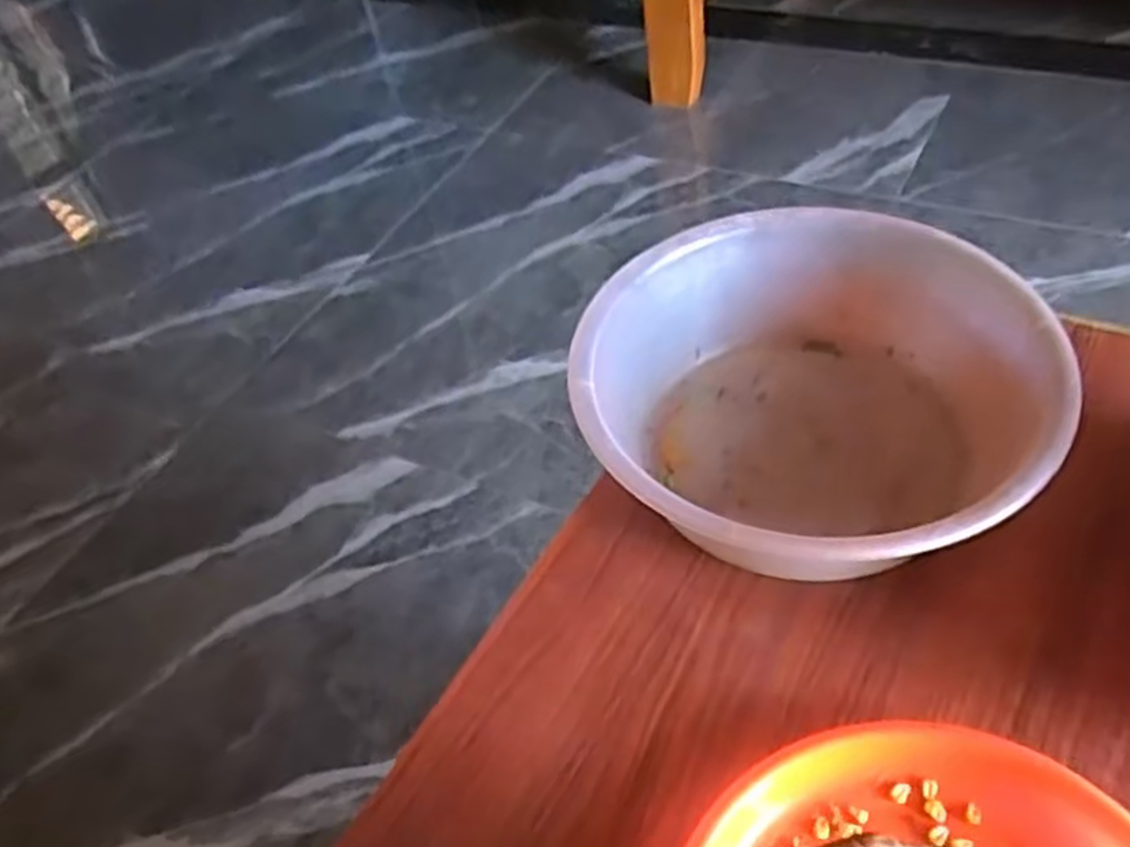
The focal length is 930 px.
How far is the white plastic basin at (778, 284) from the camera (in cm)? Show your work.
Edge pixels: (567, 393), (1081, 393)
Actual span ~ 32.3 cm
Apparent span = 1081 - 567 = 514 px
Depth = focal length * actual span / apparent span = 930 * 32.3 / 514 = 58.4 cm
